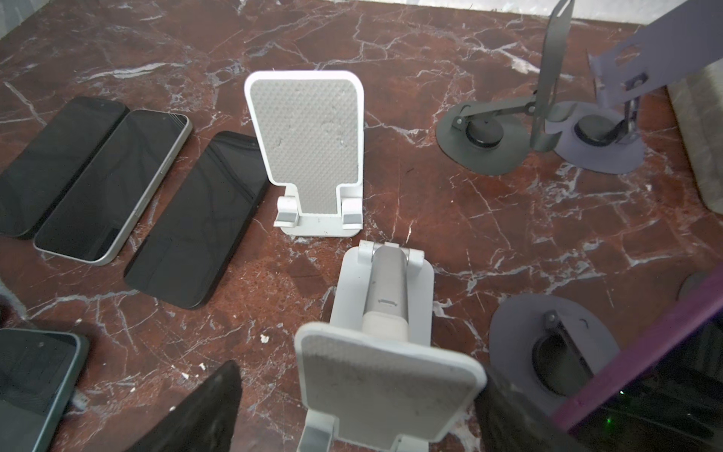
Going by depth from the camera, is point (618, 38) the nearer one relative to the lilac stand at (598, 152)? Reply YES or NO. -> NO.
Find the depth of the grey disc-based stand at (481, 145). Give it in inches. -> That's 9.2 inches.
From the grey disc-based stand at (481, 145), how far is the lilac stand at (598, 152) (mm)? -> They're about 103 millimeters apart.
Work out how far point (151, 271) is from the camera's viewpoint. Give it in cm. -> The camera is 19.0 centimeters from point (151, 271).
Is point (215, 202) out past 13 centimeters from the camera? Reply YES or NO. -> YES.
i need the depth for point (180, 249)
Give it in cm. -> It's about 19.6 centimeters away.
